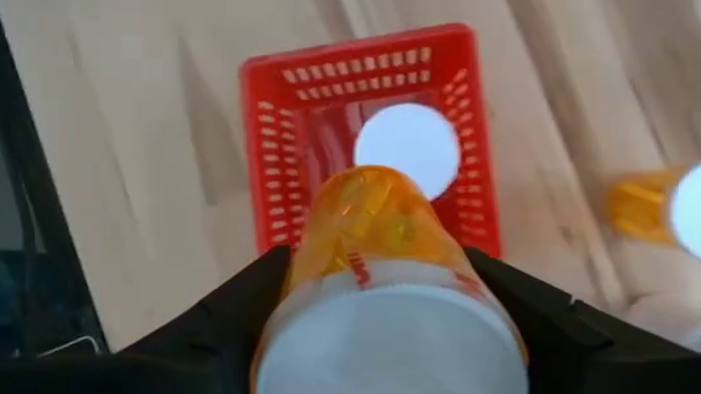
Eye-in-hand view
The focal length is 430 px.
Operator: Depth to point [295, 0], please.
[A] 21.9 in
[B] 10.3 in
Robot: [B]
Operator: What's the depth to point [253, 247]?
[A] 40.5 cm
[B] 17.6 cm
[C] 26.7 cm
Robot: [C]
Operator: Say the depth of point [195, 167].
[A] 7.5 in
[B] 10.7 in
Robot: [B]
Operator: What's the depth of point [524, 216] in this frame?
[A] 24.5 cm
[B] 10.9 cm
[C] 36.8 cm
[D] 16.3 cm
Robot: [A]
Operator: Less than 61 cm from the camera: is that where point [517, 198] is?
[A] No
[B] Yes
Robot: [B]
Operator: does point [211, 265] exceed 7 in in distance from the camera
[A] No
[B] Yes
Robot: [B]
